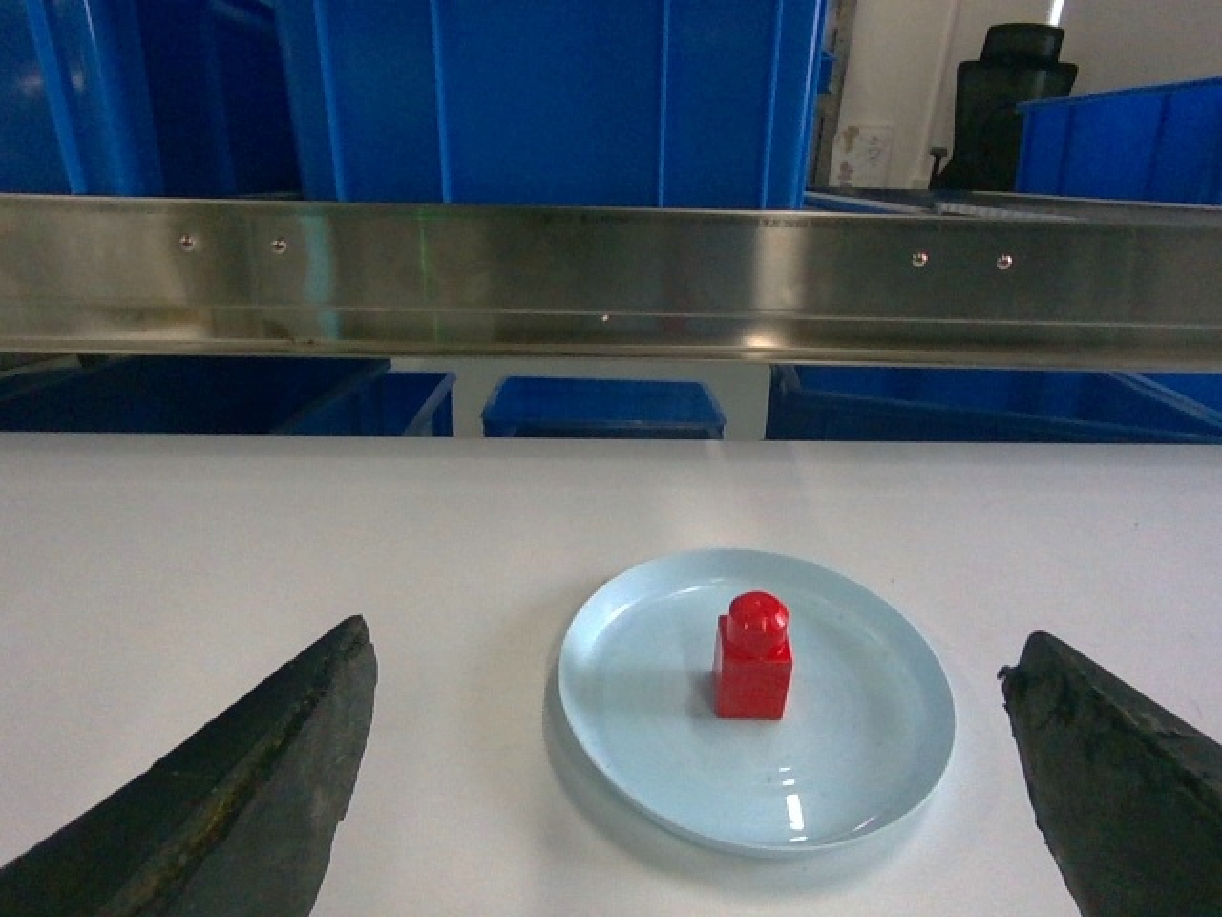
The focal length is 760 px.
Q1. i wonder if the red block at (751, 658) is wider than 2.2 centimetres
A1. yes

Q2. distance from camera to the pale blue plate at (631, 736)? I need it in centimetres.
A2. It's about 34.2 centimetres away.

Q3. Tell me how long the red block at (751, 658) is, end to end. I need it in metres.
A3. Approximately 0.061 metres.

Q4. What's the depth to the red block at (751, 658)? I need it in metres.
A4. The camera is 0.335 metres from the red block at (751, 658).

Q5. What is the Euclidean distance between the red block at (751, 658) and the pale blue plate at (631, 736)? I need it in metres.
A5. Around 0.065 metres, point to point.

